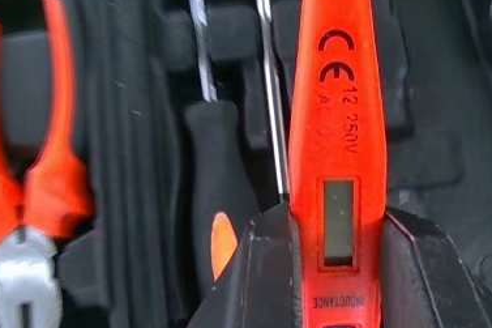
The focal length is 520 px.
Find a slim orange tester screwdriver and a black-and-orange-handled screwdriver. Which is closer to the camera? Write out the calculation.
Slim orange tester screwdriver: pixel (337, 137), depth: about 8.6 cm
Black-and-orange-handled screwdriver: pixel (223, 194), depth: about 16.6 cm
Depths: 8.6 < 16.6
Closer to the camera: slim orange tester screwdriver
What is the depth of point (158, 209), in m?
0.166
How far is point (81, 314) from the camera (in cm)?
16.9
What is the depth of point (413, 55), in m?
0.181
